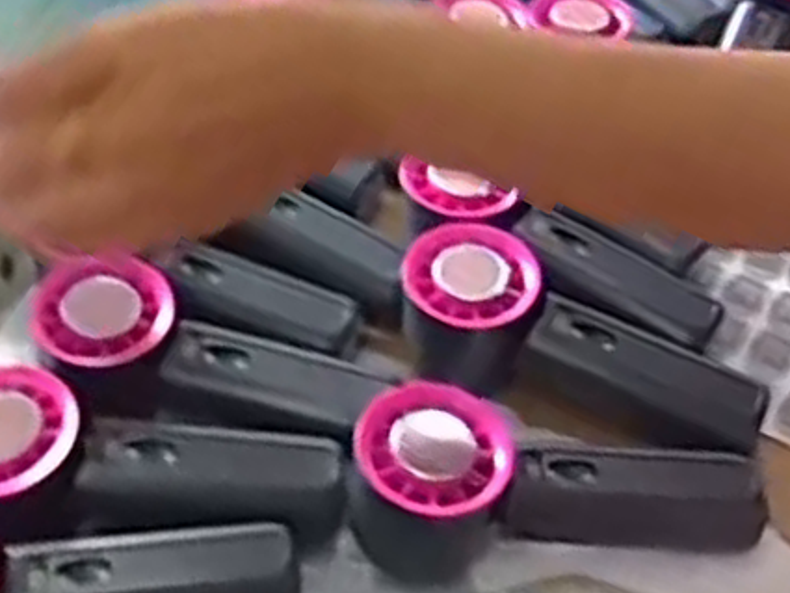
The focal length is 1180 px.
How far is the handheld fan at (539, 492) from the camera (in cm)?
45.7
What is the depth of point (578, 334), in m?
0.475
